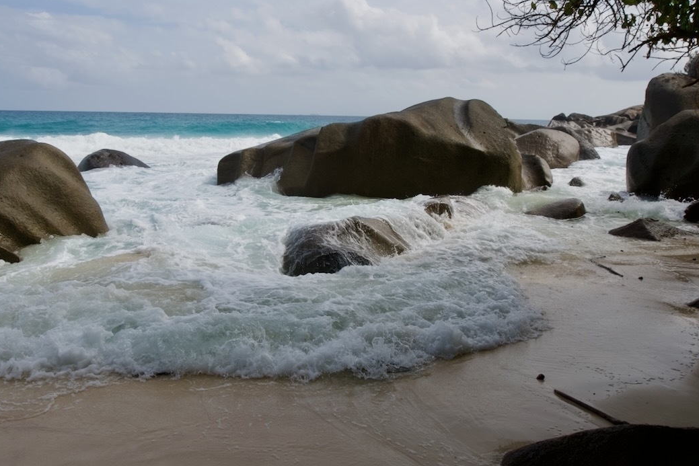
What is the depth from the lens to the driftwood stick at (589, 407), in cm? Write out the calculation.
Opposite edges: (553, 390), (626, 424)
Physical size parallel to the image plane ≈ 42.8 cm
Size in the image = √((626 - 553)² + (424 - 390)²) = 81 px
Focal length ≈ 580 px
Distance = focal length × physical size / size in the image = 580 × 42.8 / 81 = 306.5 cm
